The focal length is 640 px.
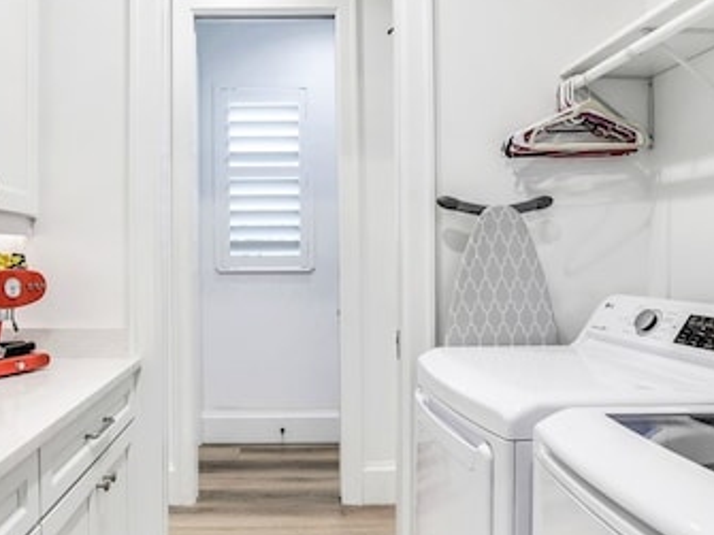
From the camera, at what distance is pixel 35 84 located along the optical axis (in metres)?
1.87

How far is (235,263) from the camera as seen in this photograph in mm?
3755

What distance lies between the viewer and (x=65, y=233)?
194 cm

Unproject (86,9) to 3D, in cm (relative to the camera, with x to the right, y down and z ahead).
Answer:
(-86, -82, 194)

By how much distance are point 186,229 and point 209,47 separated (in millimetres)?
1430

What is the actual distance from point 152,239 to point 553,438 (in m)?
1.34

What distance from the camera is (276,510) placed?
2.90 metres

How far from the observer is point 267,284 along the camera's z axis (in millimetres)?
3799

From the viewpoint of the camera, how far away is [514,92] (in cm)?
211

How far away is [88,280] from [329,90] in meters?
2.28

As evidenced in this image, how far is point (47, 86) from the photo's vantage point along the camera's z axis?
6.32 feet

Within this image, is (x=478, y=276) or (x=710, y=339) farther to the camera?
(x=478, y=276)

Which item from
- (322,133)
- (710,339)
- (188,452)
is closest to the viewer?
(710,339)

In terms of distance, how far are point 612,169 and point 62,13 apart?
1807 millimetres

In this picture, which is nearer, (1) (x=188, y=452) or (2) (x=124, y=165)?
(2) (x=124, y=165)

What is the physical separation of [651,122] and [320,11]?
5.36ft

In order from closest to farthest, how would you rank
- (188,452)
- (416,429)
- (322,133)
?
(416,429) < (188,452) < (322,133)

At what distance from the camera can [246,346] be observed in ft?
12.4

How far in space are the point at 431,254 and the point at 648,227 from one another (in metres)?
0.69

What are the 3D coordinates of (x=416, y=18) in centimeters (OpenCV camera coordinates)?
(18, -79, 206)

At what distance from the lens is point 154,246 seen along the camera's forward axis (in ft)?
6.44

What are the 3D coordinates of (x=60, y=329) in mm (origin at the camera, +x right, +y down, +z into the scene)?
(-943, 196, 1932)
